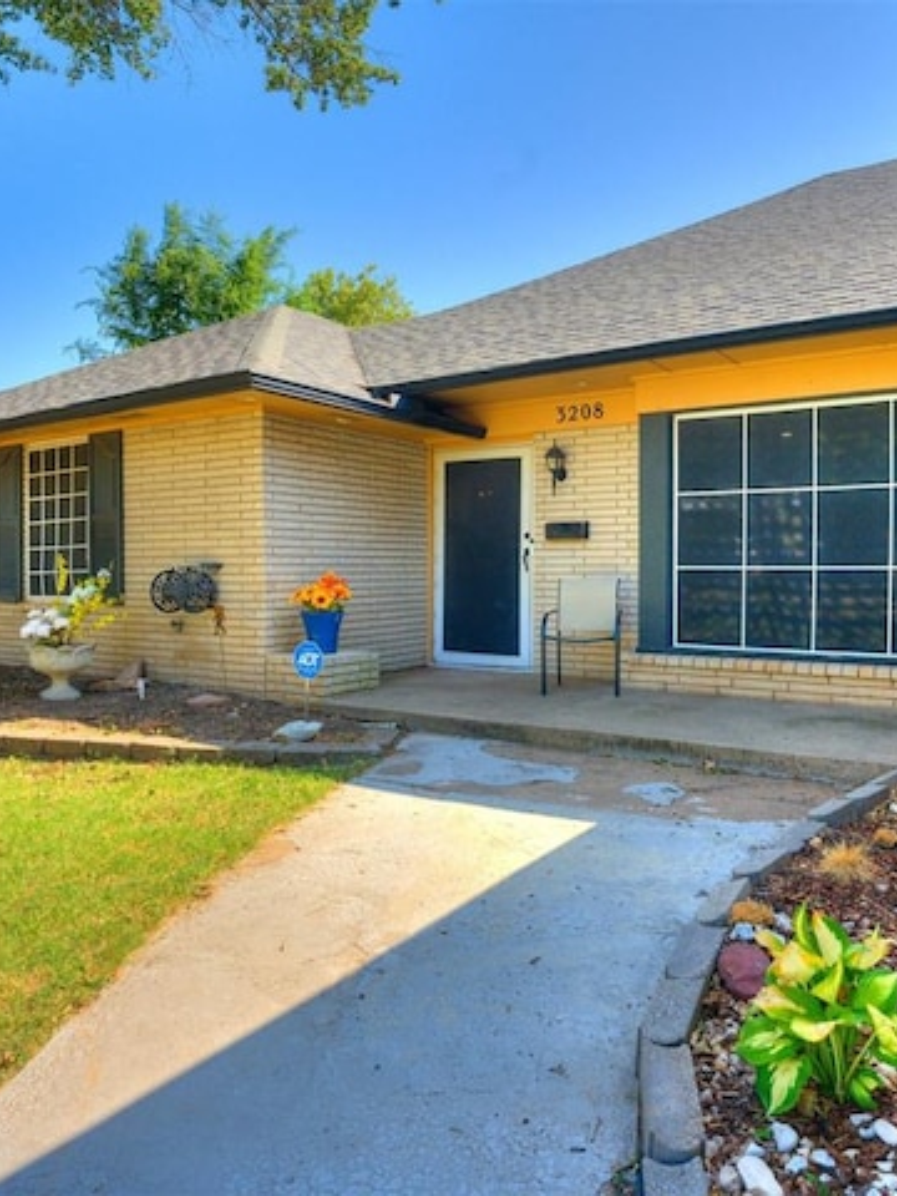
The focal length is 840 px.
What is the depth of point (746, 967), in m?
2.238
